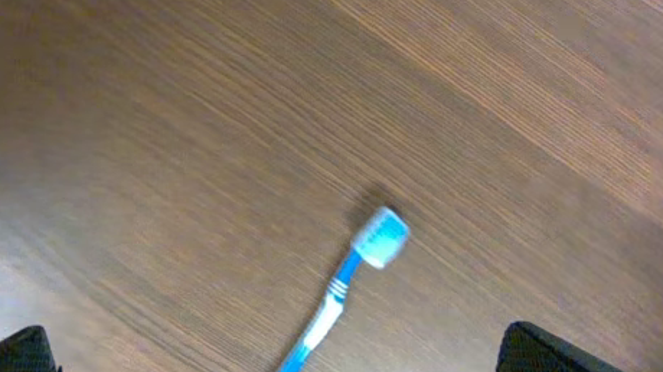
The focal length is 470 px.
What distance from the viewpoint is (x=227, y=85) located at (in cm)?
32.4

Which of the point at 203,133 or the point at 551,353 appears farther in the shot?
the point at 203,133

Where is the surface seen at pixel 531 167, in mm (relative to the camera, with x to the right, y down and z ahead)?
(138, -13, 343)

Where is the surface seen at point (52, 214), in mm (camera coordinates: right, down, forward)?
(-201, 20, 317)

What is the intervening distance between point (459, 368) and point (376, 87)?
0.684ft

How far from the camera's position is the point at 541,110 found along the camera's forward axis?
34.2 centimetres

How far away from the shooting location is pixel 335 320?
33.6 centimetres

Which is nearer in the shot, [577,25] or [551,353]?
[551,353]

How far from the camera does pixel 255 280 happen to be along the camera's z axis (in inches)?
13.02

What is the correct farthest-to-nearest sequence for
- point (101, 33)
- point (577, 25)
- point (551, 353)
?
point (577, 25), point (101, 33), point (551, 353)

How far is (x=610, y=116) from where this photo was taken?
0.346 meters

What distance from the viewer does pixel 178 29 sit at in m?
0.319

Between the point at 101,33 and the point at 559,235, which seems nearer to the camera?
the point at 101,33

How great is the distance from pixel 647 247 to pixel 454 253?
136mm

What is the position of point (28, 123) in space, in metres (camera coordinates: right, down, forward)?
(-0.218, -0.045, 0.313)

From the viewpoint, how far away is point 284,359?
33.5 cm

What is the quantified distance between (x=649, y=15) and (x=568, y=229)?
0.158 meters

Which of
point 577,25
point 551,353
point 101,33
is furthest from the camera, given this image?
point 577,25

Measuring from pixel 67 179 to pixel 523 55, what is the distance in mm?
334

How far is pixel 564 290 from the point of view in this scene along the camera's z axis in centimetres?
34.9

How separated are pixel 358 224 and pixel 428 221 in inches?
1.96

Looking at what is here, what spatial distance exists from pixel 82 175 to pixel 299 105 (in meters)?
0.162

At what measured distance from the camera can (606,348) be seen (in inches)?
13.89
